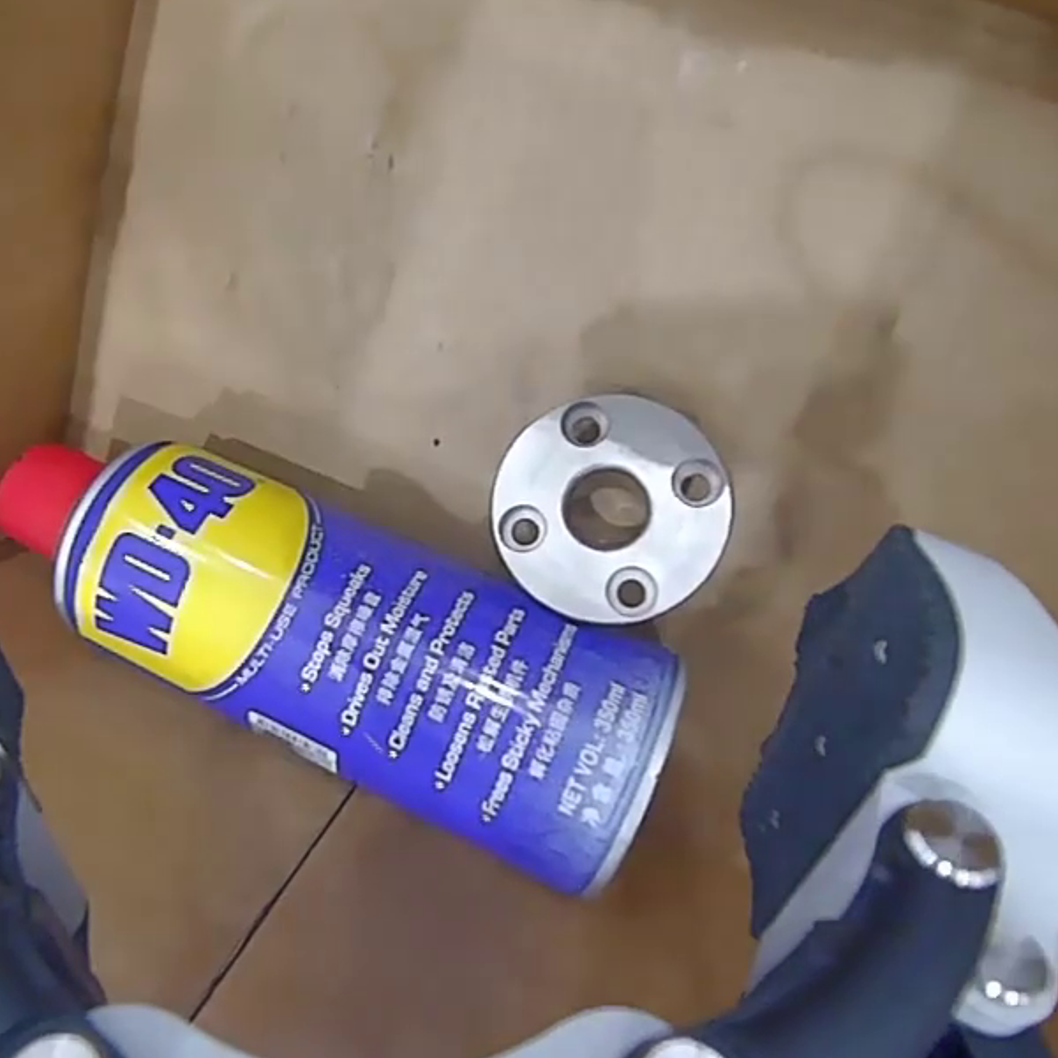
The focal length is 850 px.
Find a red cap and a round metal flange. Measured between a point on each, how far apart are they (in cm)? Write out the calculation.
Red cap: at (50, 478), depth ≈ 23.7 cm
Round metal flange: at (614, 505), depth ≈ 20.4 cm
Offset in the image plane ≈ 15.1 cm
Depth offset = 23.7 - 20.4 = 3.3 cm
Total distance = √(offset in the image plane² + depth offset²) = √(15.1² + 3.3²) = 15.5 cm
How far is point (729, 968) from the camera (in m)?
0.20
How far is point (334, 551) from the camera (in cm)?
20.7
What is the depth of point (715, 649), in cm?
22.5
